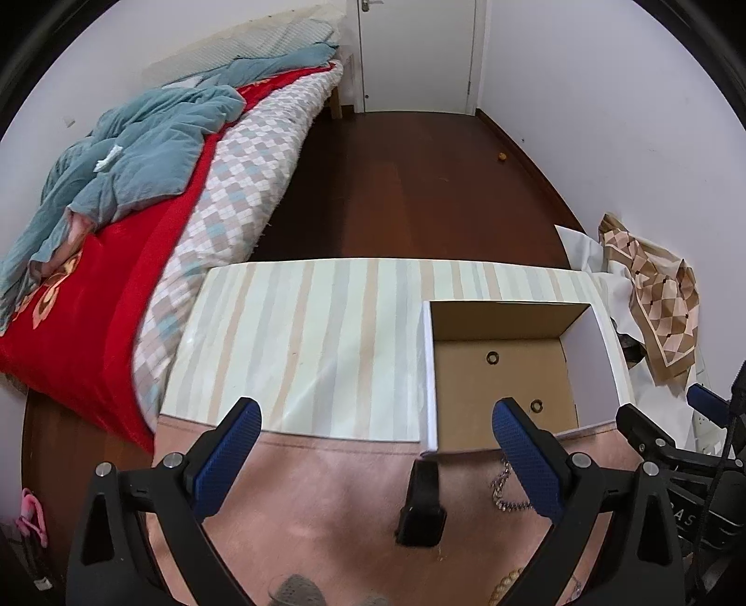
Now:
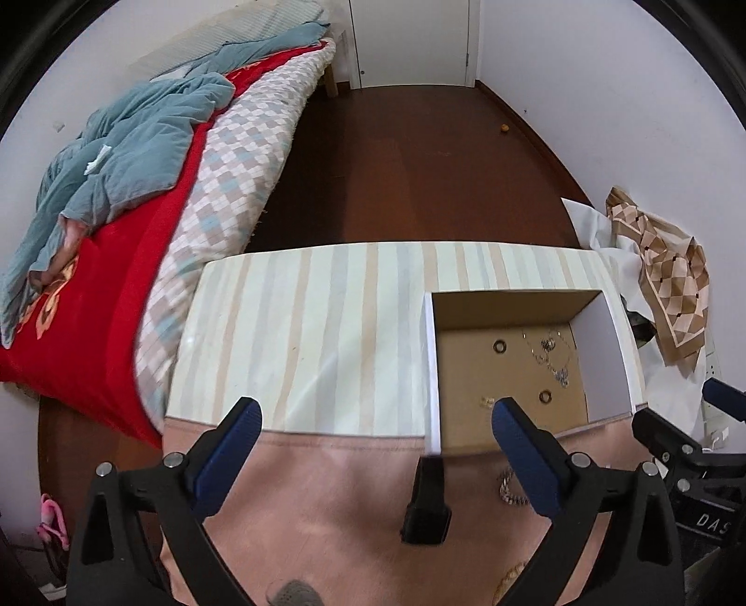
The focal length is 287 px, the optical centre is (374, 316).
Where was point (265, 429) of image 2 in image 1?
[263, 429]
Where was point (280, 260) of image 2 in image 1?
[284, 269]
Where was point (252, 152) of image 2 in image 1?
[259, 166]
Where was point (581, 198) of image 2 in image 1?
[574, 225]
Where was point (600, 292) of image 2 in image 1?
[589, 306]
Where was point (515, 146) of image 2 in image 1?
[512, 174]
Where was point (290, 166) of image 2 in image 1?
[294, 184]
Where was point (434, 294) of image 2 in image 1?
[432, 302]
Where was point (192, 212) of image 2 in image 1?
[199, 219]
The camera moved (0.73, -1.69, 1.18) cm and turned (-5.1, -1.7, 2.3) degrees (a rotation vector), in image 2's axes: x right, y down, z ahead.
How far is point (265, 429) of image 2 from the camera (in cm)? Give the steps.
In image 1: (263, 429)
Lens distortion: too large to triangulate
Depth by eye ≈ 23.7 cm
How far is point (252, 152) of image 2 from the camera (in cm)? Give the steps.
In image 1: (259, 166)
Lens distortion: too large to triangulate
Depth by eye ≈ 45.8 cm
